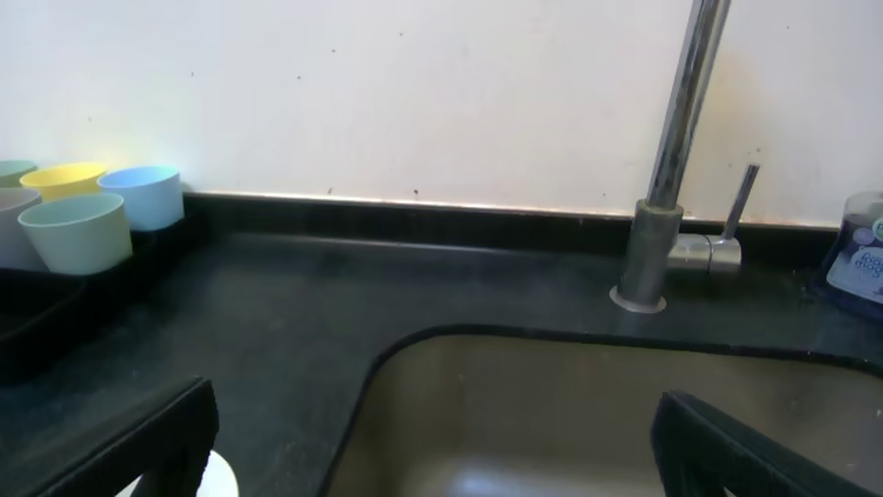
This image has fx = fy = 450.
[request] Where, left or right, would the green cup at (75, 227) be in a top-bottom flipped copy of the picture?
1) right
2) left
[reply] 2)
[request] Is the faucet most distant from the right or left edge of the photo?
1) left
2) right
[reply] 1)
[request] Which side of the faucet do I nudge, right or left, so it ends up closer to the middle of the image?
1) right
2) left
[reply] 1)
[request] Which edge of the image, left or right, is the gripper closer to than the green cup is?
1) right
2) left
[reply] 1)
